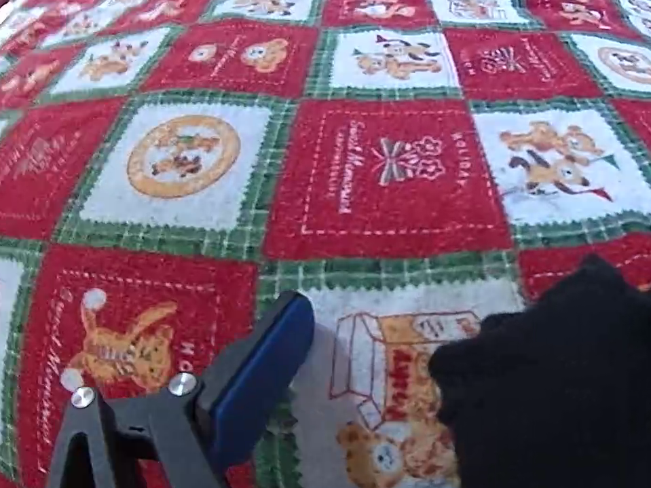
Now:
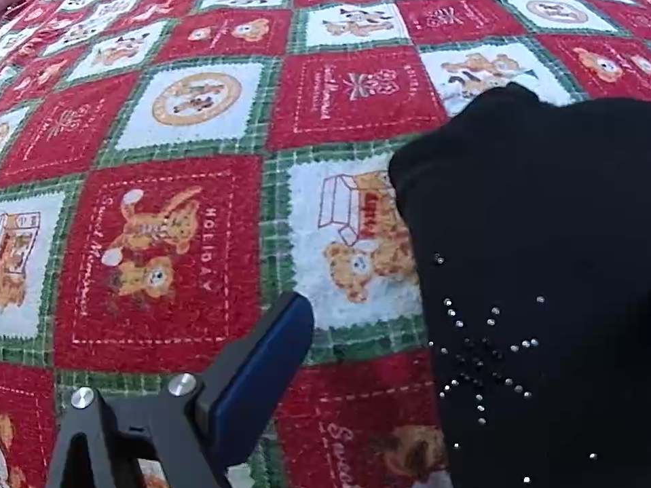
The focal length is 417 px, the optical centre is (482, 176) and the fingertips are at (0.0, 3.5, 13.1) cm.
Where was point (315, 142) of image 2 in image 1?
[330, 255]
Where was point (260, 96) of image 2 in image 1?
[262, 164]
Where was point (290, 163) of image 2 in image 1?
[293, 285]
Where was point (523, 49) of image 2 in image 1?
[599, 121]
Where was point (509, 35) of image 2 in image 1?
[582, 97]
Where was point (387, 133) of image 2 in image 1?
[428, 248]
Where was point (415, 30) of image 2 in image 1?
[468, 76]
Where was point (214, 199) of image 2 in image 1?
[193, 329]
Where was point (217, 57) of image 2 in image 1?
[217, 92]
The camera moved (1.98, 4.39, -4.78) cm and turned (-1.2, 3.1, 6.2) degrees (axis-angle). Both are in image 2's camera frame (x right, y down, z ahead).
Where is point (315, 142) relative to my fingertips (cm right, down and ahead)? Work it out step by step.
Match in image 1: (330, 255)
Lens distortion: small
With the camera's turn undone = (330, 255) rotated by (1.2, -3.1, -6.2) degrees = (314, 265)
Disparity in y = 265 - 142 = 123 px
Pixels from centre = 265 - 176 = 89 px
Depth = (focal length * move down - pixels from centre * move ahead) / disparity = (417 * 4.39 - 89 * (-4.78)) / 123 = (1830.63 - (-425.42)) / 123 = 2256.05 / 123 = 18.3 cm
Right of the camera: about -7.8 cm
Down from the camera: about -1.6 cm
Offset = (right, down, depth) - fingertips = (-7.8, -1.6, 18.3) - (0.0, 3.5, 13.1) = (-7.8, -5.1, 5.2) cm
Would closing now pinch that exact spot? no
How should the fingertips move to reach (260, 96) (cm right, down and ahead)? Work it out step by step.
Match in image 1: (262, 164)
Lens distortion: too large to triangulate
Depth: about 19.4 cm
Right of the camera: about -11.7 cm
Down from the camera: about -4.2 cm
Offset = (right, down, depth) - fingertips = (-11.7, -4.2, 19.4) - (0.0, 3.5, 13.1) = (-11.7, -7.7, 6.3) cm
Would closing now pinch that exact spot? no
